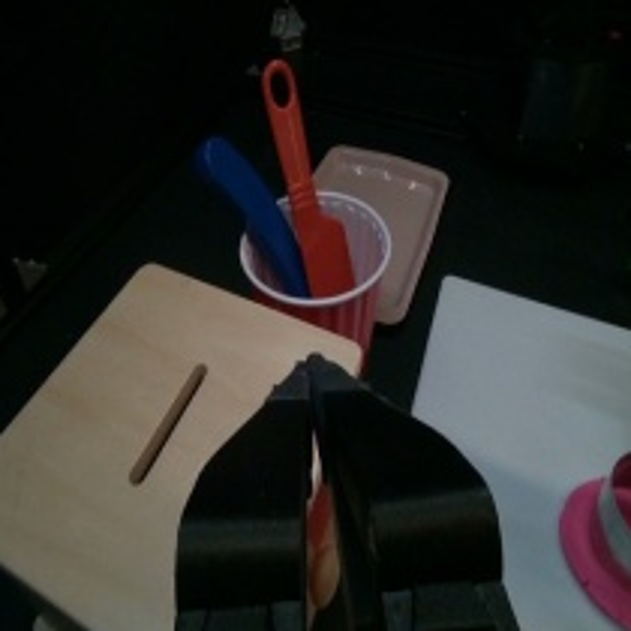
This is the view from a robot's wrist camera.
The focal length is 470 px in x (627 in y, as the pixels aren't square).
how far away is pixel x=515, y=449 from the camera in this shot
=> 0.340 m
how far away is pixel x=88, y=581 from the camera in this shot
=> 0.183 m
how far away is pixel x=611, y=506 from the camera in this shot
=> 0.276 m
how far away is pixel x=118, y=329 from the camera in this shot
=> 0.262 m
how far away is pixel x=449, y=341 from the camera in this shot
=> 0.402 m
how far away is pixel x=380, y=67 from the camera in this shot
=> 0.747 m
